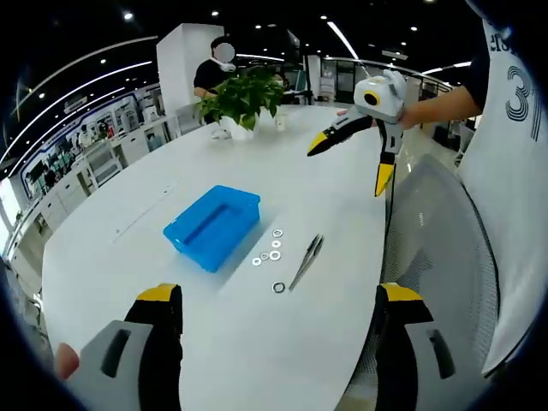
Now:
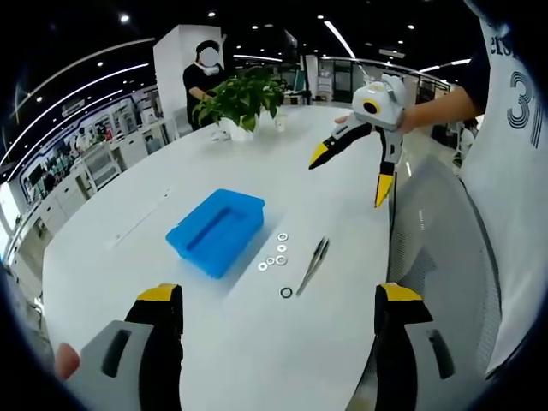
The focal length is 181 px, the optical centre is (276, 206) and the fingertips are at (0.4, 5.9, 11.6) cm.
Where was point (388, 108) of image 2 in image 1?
[388, 100]
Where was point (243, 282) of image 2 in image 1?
[238, 276]
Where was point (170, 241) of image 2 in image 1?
[168, 235]
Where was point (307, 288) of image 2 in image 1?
[299, 284]
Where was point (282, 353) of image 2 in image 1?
[275, 349]
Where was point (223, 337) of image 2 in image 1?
[217, 331]
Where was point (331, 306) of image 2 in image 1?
[324, 303]
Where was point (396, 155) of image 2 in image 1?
[396, 147]
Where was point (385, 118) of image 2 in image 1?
[386, 110]
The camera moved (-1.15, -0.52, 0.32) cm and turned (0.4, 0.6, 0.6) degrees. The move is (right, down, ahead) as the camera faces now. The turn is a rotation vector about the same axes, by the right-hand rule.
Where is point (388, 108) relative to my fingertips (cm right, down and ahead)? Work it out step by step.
Same point in image 1: (388, 100)
Lens distortion: too large to triangulate
Estimated depth ≈ 19.2 cm
Right of the camera ≈ 15.8 cm
Down from the camera ≈ -13.9 cm
Offset = (right, down, depth) - fingertips = (15.8, -13.9, 19.2) - (0.4, 5.9, 11.6) = (15.4, -19.8, 7.6) cm
Between the fingers? no
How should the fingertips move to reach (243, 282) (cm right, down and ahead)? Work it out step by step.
Same point in image 1: (238, 276)
Lens distortion: small
Without the rotation = (238, 276) rotated by (-0.4, -0.6, -0.6) degrees = (237, 278)
Disparity in x = 237 - 243 = -6 px, too small to triangulate
Estimated depth ≈ 26.6 cm
Right of the camera ≈ -5.3 cm
Down from the camera ≈ 12.0 cm
Offset = (right, down, depth) - fingertips = (-5.3, 12.0, 26.6) - (0.4, 5.9, 11.6) = (-5.7, 6.1, 15.0) cm
Between the fingers? no
